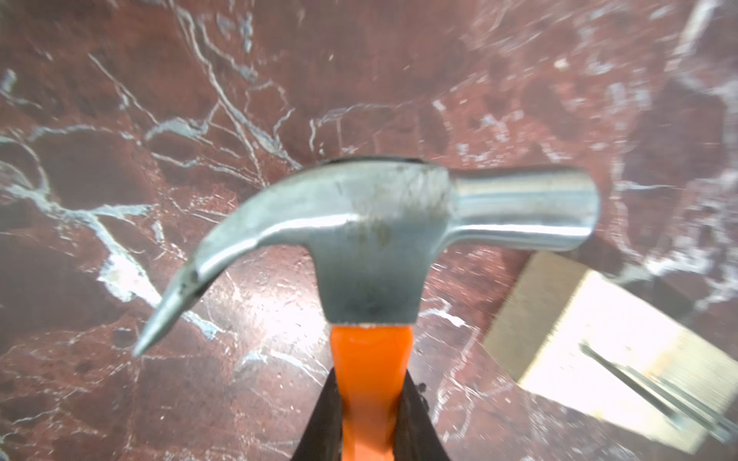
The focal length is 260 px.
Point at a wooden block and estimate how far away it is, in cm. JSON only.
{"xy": [565, 308], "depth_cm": 15.2}
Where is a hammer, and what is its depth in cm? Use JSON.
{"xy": [375, 213], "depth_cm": 5.1}
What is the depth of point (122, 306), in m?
0.141
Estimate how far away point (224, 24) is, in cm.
12.1
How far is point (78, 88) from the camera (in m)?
0.117
